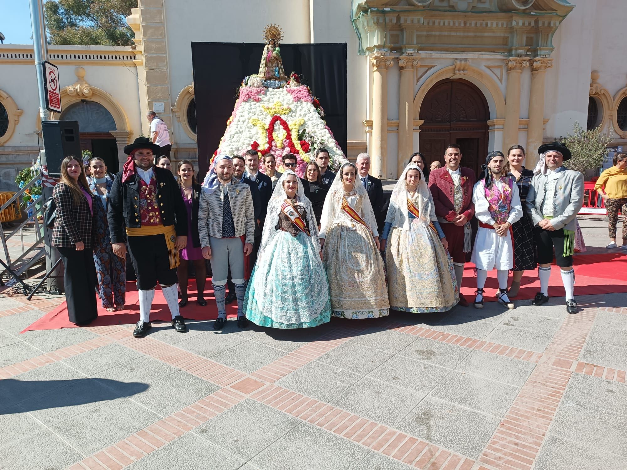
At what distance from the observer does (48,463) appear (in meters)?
2.48

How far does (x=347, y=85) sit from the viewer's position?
12.2 meters

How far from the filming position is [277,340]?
417cm

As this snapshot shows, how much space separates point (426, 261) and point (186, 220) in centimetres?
255

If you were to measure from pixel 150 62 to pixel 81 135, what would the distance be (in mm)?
3765

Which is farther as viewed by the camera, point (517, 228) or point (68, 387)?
point (517, 228)

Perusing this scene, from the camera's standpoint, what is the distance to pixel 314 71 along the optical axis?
8.77 metres

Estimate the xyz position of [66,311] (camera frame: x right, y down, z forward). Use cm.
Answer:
(-293, 91, 514)

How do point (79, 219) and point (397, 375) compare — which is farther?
point (79, 219)

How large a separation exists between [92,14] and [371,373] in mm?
28243

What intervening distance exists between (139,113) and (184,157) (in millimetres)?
2278

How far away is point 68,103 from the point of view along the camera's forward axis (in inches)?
538

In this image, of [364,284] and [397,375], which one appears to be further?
[364,284]

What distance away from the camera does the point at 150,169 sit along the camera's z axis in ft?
14.2

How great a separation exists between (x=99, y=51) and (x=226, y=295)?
1174 cm

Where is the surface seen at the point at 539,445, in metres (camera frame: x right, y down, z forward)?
(1.34, 1.25, 2.56)

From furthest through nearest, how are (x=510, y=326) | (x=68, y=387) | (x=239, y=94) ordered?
(x=239, y=94), (x=510, y=326), (x=68, y=387)

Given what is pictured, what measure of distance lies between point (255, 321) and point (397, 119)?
948 centimetres

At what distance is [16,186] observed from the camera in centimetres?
1407

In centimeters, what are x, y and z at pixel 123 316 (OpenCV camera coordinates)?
(-217, 94, 496)

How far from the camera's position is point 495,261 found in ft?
16.4

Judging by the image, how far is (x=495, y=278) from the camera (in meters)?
6.29

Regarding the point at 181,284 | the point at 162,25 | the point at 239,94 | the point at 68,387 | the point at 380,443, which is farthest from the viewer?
the point at 162,25
